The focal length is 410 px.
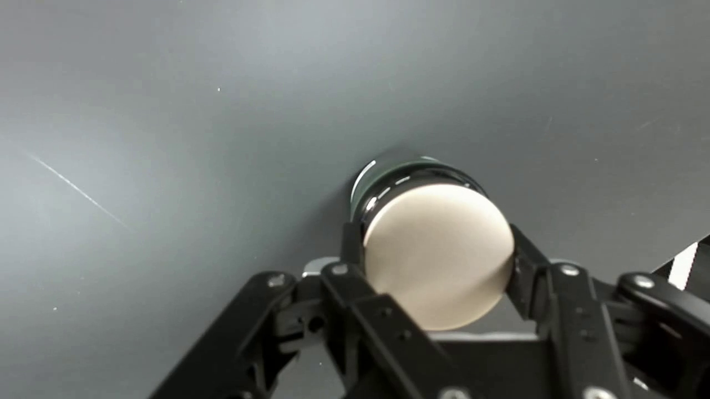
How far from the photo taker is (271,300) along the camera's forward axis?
106mm

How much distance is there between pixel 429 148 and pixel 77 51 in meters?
0.201

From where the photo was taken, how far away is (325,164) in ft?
0.814

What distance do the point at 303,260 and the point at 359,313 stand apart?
0.544 ft

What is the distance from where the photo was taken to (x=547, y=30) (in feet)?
0.881

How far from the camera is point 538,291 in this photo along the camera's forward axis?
0.129m

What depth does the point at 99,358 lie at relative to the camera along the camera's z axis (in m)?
0.237

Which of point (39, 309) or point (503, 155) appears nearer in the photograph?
point (39, 309)

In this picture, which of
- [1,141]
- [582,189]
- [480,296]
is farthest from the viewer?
[582,189]

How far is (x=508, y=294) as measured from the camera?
0.151m

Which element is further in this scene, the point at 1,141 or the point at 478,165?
the point at 478,165

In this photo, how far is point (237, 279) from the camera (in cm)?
24.8

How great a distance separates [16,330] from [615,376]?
279 mm

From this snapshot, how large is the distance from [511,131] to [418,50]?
84 mm

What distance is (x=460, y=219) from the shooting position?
147 millimetres

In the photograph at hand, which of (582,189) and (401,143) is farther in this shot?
(582,189)

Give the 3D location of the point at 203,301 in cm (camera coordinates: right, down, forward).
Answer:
(-9.2, 6.0, 24.6)

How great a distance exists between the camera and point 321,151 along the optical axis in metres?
0.246

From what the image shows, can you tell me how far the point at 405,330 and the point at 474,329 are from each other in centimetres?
23.3

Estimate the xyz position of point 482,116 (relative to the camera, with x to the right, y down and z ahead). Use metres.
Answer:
(0.083, -0.056, 0.268)

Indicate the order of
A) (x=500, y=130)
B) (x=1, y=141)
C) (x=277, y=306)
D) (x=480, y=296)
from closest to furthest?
1. (x=277, y=306)
2. (x=480, y=296)
3. (x=1, y=141)
4. (x=500, y=130)

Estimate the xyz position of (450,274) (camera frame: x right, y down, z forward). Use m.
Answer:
(0.035, 0.027, 0.151)

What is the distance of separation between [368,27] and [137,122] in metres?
0.139
